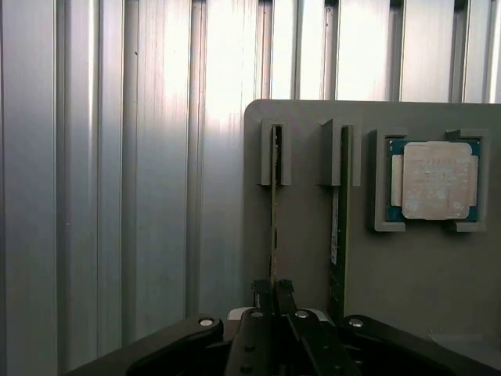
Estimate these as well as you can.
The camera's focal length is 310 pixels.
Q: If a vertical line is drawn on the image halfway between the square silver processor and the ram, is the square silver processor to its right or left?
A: Right.
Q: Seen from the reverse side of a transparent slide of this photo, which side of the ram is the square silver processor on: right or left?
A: Left.
